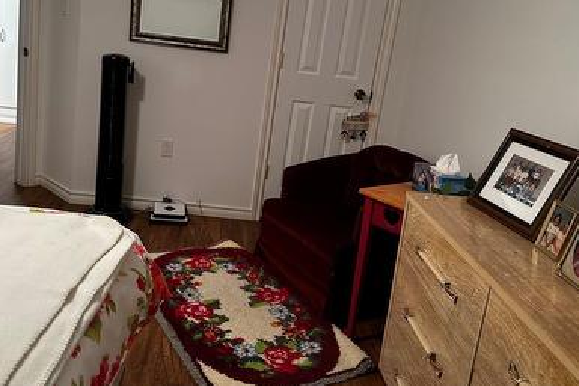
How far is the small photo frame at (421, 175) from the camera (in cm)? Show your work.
Edges: (422, 161), (421, 192)
True span ≈ 12.9 cm
Span in pixels = √((422 - 421)² + (192 - 161)²) = 31 px
Focal length ≈ 480 px
Depth = focal length × true span / span in pixels = 480 × 12.9 / 31 = 199.7 cm
